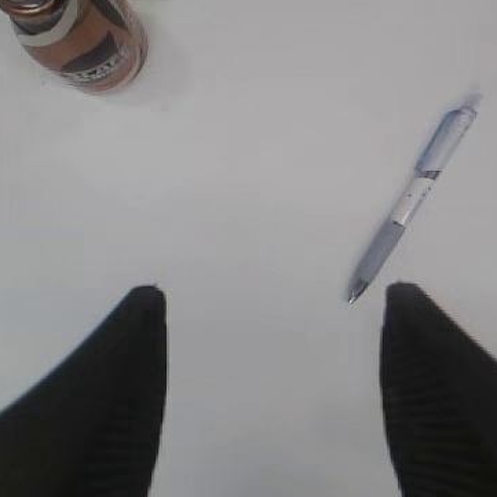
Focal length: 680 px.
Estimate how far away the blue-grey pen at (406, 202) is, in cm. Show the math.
Real span ≈ 14.5 cm
Endpoints: (348, 297), (472, 97)
Span in pixels = √((472 − 348)² + (297 − 97)²) = 235 px
Distance from the camera = focal length × real span ÷ span in pixels = 680 × 14.5 ÷ 235 = 42.0 cm
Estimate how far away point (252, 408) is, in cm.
40.7
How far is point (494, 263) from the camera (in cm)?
41.3
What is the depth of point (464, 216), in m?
0.416
